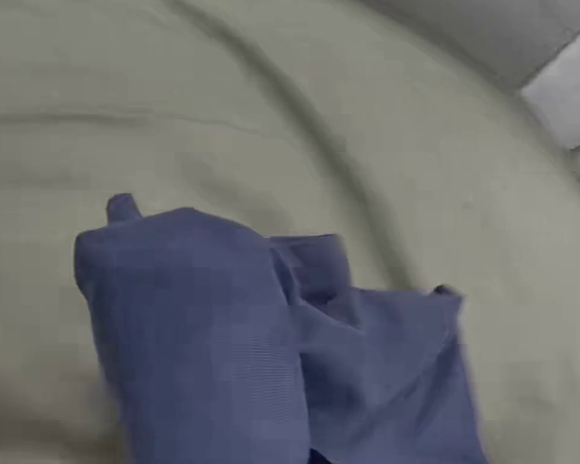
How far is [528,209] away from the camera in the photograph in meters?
0.412

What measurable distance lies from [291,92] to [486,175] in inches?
10.50

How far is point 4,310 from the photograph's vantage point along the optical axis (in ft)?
0.362

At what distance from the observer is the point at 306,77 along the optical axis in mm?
297

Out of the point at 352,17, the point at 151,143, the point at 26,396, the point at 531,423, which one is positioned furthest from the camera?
the point at 352,17

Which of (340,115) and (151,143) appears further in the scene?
(340,115)

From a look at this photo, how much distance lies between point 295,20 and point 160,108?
0.868 feet

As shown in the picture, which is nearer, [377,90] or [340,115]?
[340,115]

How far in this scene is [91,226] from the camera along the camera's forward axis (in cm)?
14.7

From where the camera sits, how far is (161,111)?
0.665 feet

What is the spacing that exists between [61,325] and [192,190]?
0.098 meters

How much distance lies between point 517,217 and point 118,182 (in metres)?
0.428

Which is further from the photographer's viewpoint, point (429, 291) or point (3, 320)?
point (429, 291)

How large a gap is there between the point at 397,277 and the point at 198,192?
13.5 cm

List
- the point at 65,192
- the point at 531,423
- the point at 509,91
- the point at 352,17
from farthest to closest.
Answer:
1. the point at 509,91
2. the point at 352,17
3. the point at 531,423
4. the point at 65,192

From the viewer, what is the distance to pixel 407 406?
166mm

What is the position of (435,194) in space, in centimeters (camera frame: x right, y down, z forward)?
(13.0, -3.8, 29.2)

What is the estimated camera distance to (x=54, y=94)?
17.5 cm

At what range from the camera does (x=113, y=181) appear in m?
0.164

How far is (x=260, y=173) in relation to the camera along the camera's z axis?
209 mm

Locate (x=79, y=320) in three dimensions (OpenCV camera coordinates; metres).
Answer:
(-0.091, 0.035, 0.124)

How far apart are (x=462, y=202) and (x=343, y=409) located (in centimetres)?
24.7

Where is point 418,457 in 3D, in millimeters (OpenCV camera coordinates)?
(79, 124, 157)
